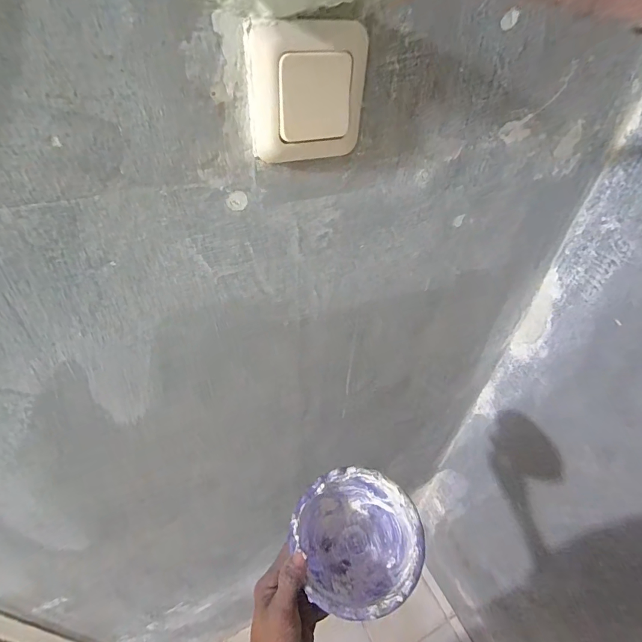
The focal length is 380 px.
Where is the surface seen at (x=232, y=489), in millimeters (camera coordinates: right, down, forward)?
(-135, 258, 576)

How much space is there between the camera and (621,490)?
1.916ft

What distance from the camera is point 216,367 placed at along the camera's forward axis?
1.264 ft

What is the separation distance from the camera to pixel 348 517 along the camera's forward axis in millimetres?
426

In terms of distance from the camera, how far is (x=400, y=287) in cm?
43.8

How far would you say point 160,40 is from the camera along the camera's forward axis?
208mm

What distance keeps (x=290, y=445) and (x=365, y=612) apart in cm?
25.7

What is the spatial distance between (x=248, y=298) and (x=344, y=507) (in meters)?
0.27

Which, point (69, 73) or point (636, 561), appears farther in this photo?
point (636, 561)

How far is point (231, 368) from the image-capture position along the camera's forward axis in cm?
39.4

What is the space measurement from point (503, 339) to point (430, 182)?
0.42m

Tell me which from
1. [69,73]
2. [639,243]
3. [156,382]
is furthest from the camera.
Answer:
[639,243]

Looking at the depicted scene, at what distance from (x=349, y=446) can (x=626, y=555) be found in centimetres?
47.0

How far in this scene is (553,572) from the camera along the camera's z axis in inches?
29.48

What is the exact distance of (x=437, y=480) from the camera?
1.06 meters

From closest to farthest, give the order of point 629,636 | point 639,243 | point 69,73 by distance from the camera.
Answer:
1. point 69,73
2. point 639,243
3. point 629,636

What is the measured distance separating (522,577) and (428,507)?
33.5 cm

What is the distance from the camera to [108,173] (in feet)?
0.77

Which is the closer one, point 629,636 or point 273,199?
point 273,199

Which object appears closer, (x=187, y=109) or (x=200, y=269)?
(x=187, y=109)

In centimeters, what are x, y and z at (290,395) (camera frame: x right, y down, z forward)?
(-3.8, 9.4, 47.5)

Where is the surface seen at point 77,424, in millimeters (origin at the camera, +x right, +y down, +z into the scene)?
(-228, 97, 353)

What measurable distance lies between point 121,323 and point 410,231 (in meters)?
0.28
